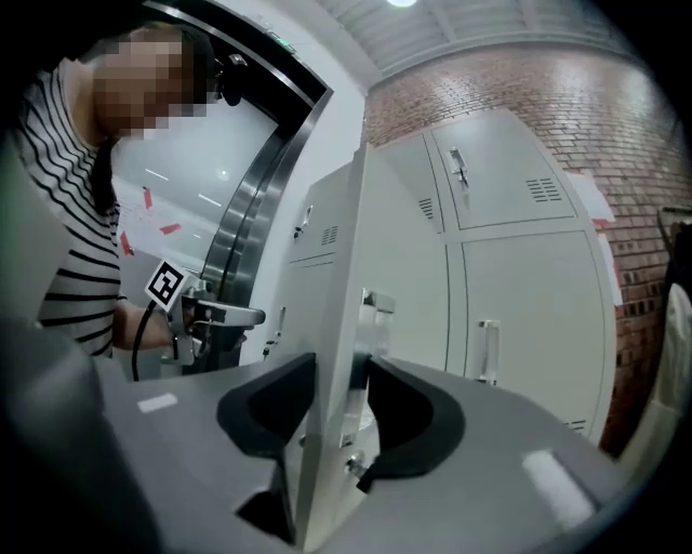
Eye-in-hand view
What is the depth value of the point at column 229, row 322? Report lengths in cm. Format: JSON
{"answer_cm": 19.8}
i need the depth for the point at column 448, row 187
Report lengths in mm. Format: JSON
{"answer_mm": 321}
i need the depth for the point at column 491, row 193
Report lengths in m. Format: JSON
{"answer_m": 0.253}
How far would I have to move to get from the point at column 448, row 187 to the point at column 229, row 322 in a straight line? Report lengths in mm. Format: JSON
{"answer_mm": 504}
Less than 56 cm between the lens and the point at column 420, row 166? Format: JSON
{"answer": true}
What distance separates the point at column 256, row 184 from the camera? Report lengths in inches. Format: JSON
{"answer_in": 30.1}
